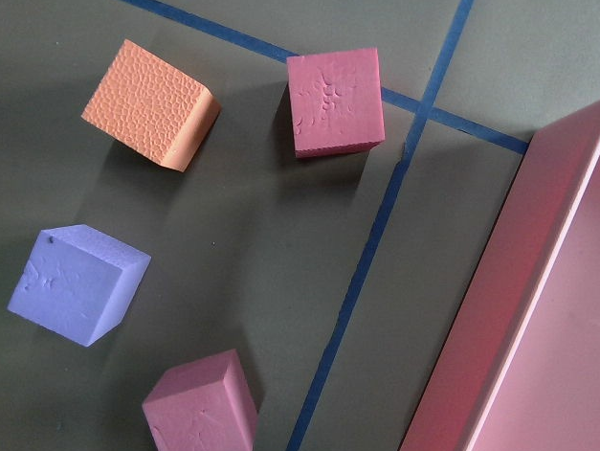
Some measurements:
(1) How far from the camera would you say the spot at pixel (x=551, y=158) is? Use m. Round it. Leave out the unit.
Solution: 0.30
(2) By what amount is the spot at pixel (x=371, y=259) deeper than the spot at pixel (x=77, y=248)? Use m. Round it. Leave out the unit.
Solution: 0.06
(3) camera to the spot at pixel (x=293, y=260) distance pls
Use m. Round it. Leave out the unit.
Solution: 0.36
